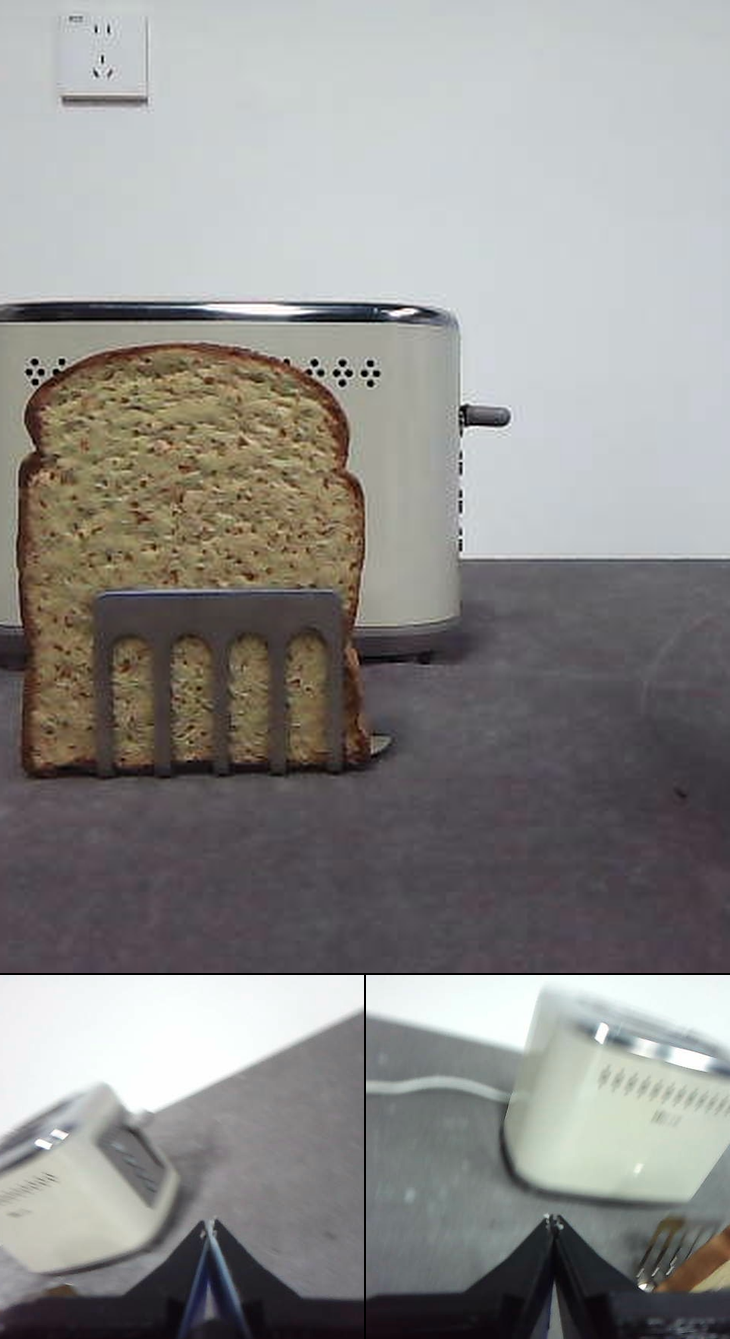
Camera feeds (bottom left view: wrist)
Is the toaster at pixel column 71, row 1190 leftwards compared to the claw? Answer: yes
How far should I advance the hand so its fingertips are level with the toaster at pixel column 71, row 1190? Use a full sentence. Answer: Ignoring sideways offset, the toaster at pixel column 71, row 1190 is ahead of the fingertips along the tool axis by 0.231 m.
